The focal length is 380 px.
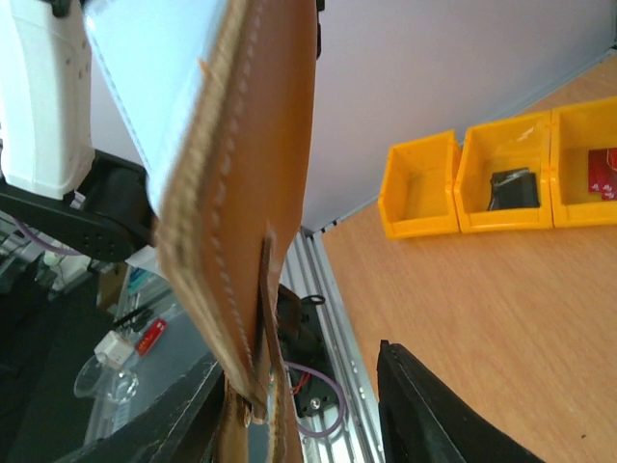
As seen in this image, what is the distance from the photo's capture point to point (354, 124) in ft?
2.38

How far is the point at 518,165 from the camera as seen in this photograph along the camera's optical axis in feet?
2.02

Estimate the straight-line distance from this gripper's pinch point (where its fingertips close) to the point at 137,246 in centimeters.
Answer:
33.0

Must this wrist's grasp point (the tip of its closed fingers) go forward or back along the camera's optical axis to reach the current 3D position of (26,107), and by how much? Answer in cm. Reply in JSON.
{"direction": "forward", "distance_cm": 18.3}

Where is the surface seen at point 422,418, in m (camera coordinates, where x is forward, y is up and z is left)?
(0.062, -0.031, -0.019)

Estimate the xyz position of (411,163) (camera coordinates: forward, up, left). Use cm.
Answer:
(71.2, 12.3, -19.8)

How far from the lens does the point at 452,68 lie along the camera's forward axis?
27.19 inches

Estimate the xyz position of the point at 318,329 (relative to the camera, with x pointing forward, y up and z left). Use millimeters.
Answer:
(633, -168, -21)

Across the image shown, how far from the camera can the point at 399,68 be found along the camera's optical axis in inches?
26.53

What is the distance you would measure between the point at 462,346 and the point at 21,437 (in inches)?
121.83

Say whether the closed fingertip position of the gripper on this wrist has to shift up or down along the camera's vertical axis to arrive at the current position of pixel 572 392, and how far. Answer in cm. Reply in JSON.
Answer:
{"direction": "down", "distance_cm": 14.2}

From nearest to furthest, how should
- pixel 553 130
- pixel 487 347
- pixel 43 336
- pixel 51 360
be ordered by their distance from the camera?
1. pixel 487 347
2. pixel 553 130
3. pixel 51 360
4. pixel 43 336

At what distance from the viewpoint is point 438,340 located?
0.52 meters

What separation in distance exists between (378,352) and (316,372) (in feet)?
0.32

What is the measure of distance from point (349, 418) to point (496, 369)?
203 millimetres

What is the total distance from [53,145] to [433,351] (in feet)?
1.61

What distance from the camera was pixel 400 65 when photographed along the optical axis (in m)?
0.67

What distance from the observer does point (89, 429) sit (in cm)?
78.8

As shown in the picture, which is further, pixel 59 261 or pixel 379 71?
pixel 59 261

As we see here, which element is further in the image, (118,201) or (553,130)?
(553,130)

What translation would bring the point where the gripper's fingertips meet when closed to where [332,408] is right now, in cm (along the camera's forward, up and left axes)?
(44.3, -22.3, -3.7)

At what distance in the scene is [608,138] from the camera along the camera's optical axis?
1.785 ft

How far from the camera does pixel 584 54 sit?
2.357ft

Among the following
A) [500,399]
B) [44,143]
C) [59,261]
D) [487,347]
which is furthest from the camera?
[59,261]

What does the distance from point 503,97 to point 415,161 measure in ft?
0.77

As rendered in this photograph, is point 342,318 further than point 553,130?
Yes

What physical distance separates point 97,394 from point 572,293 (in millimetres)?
850
